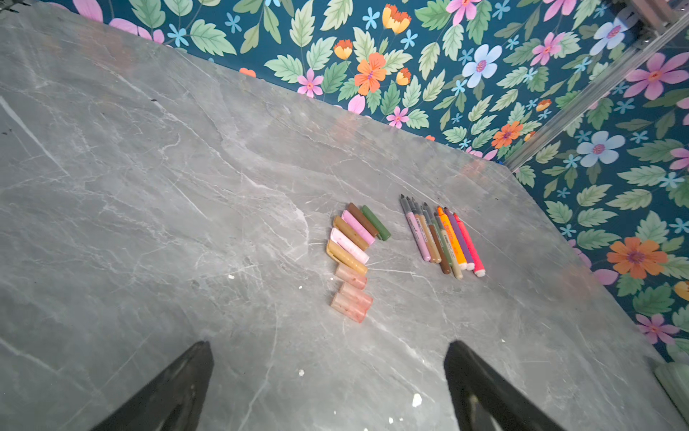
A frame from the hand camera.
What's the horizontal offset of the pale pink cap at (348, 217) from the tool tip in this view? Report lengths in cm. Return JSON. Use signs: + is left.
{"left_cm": -3}
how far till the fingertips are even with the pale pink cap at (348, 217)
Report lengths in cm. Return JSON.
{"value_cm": 24}
